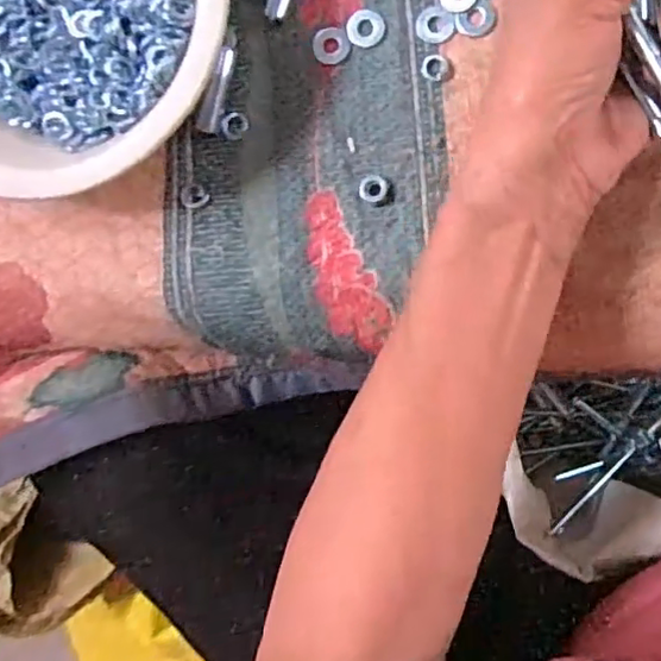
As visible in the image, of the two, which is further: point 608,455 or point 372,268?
point 608,455

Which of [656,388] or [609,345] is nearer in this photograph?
[609,345]

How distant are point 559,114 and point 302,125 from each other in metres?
0.15

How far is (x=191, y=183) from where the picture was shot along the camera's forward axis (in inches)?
13.76

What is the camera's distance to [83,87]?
331 mm

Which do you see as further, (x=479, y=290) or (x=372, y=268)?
(x=372, y=268)

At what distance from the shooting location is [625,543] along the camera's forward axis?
39.0 cm

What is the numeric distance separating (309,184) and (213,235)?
52mm

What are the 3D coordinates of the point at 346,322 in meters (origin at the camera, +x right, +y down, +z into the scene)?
(0.010, -0.006, 0.334)

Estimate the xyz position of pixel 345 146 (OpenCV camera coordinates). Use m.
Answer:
(0.009, -0.091, 0.329)

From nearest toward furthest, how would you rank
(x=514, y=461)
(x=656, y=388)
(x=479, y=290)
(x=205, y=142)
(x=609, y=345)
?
1. (x=479, y=290)
2. (x=609, y=345)
3. (x=205, y=142)
4. (x=514, y=461)
5. (x=656, y=388)

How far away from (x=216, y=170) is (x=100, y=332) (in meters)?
0.10

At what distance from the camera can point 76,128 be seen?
1.100ft

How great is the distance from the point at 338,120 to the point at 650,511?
0.28m

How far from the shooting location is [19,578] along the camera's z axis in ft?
2.29

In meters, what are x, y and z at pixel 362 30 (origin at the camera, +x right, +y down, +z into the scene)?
(0.016, -0.148, 0.324)

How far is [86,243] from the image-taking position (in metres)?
0.36

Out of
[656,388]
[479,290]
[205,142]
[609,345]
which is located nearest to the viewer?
[479,290]

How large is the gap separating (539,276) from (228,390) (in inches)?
8.18

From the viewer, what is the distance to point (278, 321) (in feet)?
1.12

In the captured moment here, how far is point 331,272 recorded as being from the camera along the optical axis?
0.33m

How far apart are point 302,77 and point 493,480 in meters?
0.21

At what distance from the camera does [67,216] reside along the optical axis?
0.36m
